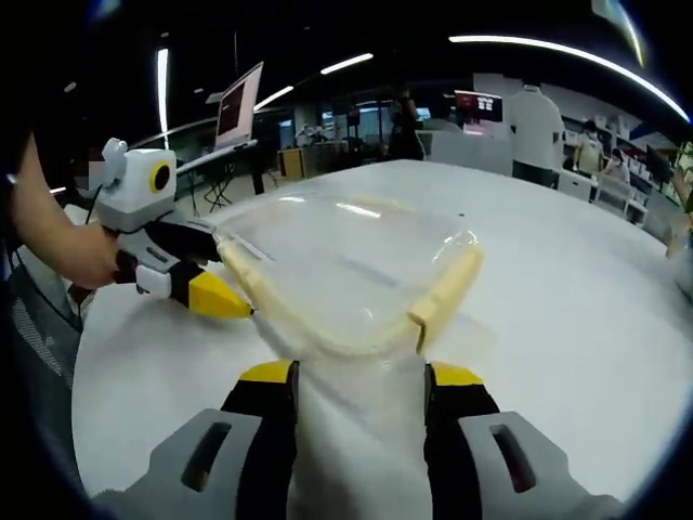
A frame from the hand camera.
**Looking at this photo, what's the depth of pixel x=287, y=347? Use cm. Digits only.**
14.9

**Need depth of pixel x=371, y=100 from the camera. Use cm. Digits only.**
412.3

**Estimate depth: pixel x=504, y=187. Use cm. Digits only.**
51.8

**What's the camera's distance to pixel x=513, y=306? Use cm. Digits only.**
16.0

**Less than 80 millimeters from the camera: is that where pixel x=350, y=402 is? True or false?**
False

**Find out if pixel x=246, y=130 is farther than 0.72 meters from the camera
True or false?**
False

